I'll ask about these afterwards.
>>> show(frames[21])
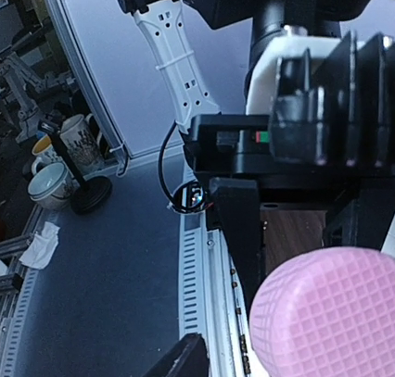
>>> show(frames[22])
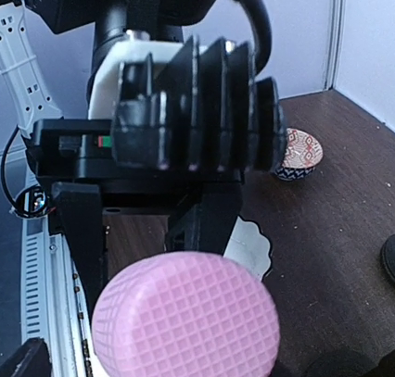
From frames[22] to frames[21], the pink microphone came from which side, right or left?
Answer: left
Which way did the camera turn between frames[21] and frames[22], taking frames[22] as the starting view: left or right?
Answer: left
